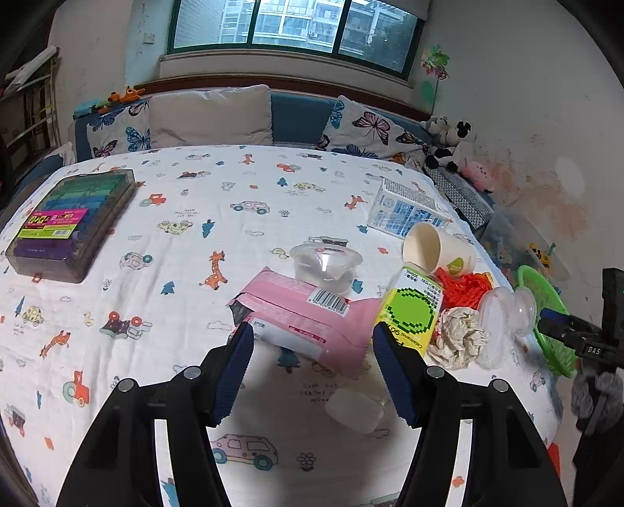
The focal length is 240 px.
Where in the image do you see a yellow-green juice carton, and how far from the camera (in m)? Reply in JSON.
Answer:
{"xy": [411, 312], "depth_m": 0.186}

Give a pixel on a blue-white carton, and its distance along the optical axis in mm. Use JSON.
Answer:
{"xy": [405, 208], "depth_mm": 298}

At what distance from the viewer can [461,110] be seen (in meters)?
1.074

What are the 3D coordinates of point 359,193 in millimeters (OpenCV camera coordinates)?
(84, -127, 403)

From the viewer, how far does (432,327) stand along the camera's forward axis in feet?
0.591

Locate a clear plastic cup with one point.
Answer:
(325, 267)

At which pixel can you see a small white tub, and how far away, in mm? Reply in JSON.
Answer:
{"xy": [353, 409], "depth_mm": 137}

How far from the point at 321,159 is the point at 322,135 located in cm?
73.8

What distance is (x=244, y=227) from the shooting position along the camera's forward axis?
28.8cm

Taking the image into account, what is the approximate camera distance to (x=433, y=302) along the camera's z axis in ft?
0.648

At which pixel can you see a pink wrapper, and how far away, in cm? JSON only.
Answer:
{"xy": [300, 318], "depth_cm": 16.6}

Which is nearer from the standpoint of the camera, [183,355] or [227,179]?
[183,355]

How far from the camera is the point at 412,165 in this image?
1087mm

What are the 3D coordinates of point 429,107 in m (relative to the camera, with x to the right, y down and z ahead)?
(0.855, -1.151, 1.311)

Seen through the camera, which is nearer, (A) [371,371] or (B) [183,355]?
(B) [183,355]

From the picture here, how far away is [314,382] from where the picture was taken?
0.178 m

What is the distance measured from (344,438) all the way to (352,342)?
0.079 m

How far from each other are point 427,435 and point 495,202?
1414 mm

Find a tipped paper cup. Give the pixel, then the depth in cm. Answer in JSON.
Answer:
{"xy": [436, 247], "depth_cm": 24.6}

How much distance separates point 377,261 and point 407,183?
0.306 meters

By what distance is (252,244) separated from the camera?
27.1 cm

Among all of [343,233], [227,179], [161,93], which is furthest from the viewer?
[161,93]

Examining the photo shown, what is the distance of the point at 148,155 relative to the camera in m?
0.399
